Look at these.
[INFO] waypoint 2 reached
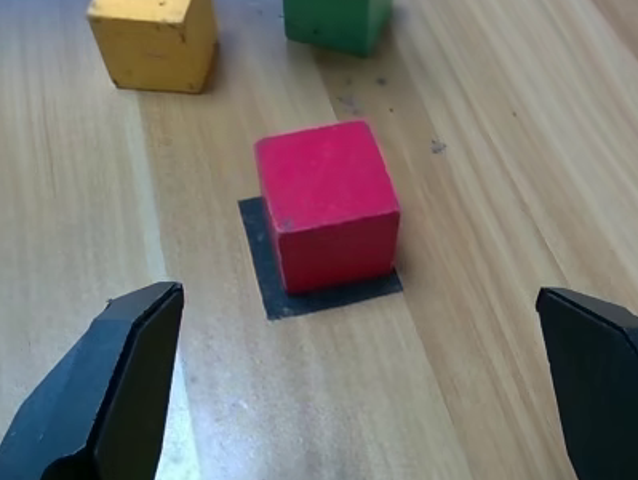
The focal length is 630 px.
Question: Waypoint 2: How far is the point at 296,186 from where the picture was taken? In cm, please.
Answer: roughly 19.9 cm

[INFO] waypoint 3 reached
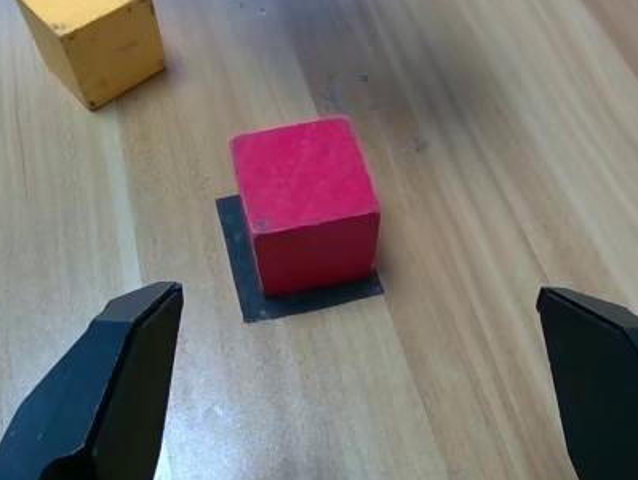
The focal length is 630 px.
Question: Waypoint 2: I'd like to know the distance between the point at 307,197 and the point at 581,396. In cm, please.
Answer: roughly 10.8 cm

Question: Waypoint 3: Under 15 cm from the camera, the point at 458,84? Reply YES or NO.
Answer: NO

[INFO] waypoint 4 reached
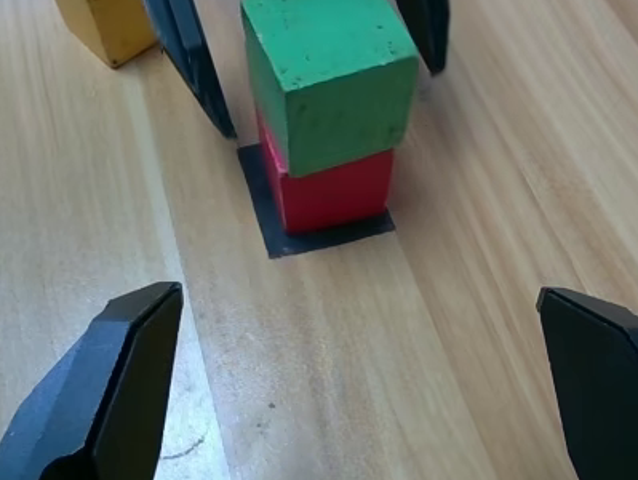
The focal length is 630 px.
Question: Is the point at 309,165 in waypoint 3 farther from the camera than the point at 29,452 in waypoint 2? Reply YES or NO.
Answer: YES

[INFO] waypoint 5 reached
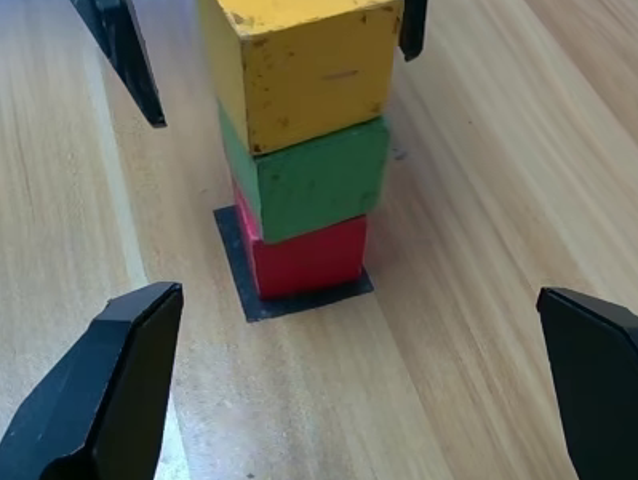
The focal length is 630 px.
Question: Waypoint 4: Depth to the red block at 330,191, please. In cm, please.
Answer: roughly 21.8 cm

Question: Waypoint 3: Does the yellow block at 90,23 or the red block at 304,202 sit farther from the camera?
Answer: the yellow block

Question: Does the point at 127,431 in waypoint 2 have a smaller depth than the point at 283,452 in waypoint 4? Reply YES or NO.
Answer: YES

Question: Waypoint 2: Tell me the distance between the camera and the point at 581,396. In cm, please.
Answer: roughly 11.0 cm

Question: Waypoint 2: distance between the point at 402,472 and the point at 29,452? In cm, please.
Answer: roughly 13.5 cm

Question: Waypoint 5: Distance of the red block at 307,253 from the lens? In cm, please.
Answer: roughly 21.5 cm

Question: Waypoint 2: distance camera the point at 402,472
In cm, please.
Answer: roughly 18.7 cm

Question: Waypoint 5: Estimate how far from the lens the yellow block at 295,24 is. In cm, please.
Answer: roughly 13.8 cm

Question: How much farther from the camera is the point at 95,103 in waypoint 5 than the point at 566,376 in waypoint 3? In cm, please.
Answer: 17.0 cm

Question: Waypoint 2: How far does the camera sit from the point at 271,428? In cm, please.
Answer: roughly 19.6 cm

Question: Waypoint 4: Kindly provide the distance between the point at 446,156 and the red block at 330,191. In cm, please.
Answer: roughly 6.3 cm

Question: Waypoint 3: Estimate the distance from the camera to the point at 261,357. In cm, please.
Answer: roughly 20.4 cm

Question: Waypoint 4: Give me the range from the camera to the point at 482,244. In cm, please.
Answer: roughly 23.5 cm

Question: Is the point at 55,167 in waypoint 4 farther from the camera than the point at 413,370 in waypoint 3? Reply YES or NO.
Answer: YES

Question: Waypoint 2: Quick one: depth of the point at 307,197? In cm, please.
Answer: roughly 19.7 cm

